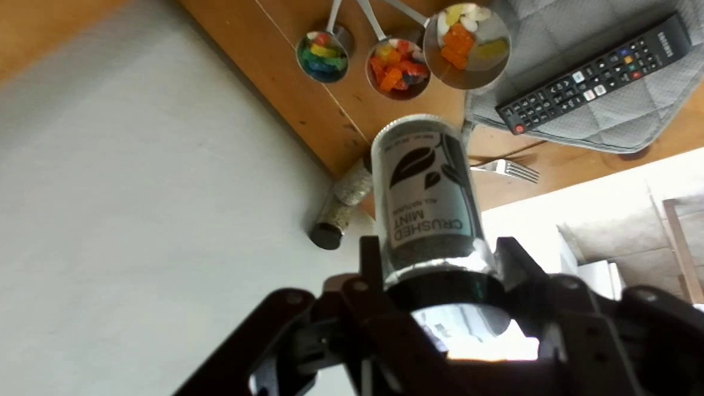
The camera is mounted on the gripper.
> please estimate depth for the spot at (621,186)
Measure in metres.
Approximately 1.528 metres
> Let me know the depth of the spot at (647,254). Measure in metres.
Approximately 1.713 metres
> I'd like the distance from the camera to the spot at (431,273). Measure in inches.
Approximately 5.2 inches
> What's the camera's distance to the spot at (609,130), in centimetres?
Approximately 46.4 centimetres
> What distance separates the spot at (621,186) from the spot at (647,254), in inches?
Approximately 15.5 inches
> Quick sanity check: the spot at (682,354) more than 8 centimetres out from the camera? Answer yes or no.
Yes
